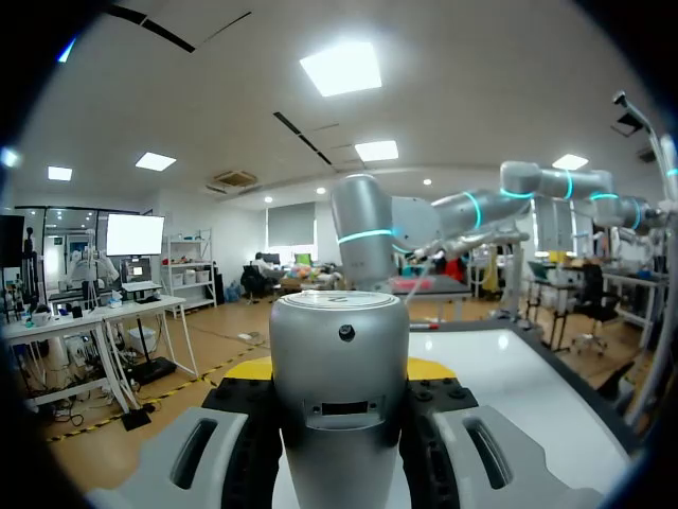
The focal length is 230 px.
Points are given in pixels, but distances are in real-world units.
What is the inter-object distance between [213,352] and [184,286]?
2228 millimetres

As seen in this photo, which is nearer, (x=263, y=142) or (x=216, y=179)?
(x=263, y=142)

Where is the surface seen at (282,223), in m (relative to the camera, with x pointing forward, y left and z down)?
(5.592, 1.599, -1.013)

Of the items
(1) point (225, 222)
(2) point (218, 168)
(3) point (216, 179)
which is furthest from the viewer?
(1) point (225, 222)

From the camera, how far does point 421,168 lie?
3652 mm

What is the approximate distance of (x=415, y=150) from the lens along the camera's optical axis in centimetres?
309.4

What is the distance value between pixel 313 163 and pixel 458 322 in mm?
3575

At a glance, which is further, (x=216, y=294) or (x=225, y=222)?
(x=225, y=222)

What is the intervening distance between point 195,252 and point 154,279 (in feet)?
3.896

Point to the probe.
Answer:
[339,393]

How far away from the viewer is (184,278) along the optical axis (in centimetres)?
362.5

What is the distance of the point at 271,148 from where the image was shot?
286.4 centimetres

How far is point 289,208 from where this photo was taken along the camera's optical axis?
18.192ft

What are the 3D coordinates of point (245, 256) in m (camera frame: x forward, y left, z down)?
(5.541, 2.619, -0.168)

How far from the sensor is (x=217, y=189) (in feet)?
13.548

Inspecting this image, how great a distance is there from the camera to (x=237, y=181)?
3928 millimetres

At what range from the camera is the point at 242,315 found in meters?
3.689

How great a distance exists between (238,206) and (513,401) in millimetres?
6130
